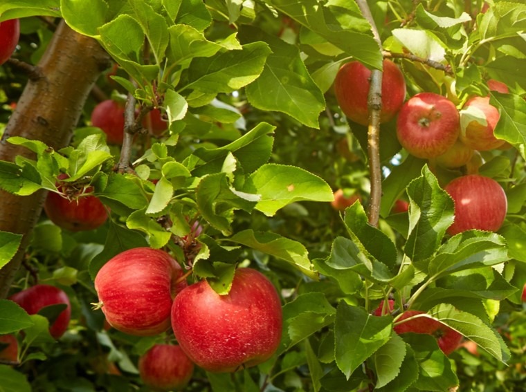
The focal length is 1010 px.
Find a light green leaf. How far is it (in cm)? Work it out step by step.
Location: (285, 187)
Opposite edges: (244, 186), (330, 188)
Span in the image = sqrt((330 - 244)^2 + (188 - 186)^2) = 86 px
True span: about 6.3 cm
Depth = focal length * true span / span in the image = 1010 * 6.3 / 86 = 74.0 cm
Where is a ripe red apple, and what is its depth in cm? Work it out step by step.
Location: (228, 322)
Opposite edges: (176, 334), (281, 310)
Span in the image = sqrt((281 - 176)^2 + (334 - 310)^2) = 108 px
True span: about 8.2 cm
Depth = focal length * true span / span in the image = 1010 * 8.2 / 108 = 76.7 cm
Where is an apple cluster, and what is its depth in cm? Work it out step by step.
Location: (435, 137)
Opposite edges: (351, 61), (506, 201)
Span in the image = sqrt((506 - 351)^2 + (201 - 61)^2) = 209 px
True span: about 19.4 cm
Depth = focal length * true span / span in the image = 1010 * 19.4 / 209 = 93.8 cm
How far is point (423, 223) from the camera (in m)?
0.775
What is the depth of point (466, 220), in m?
0.928
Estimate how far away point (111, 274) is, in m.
0.781
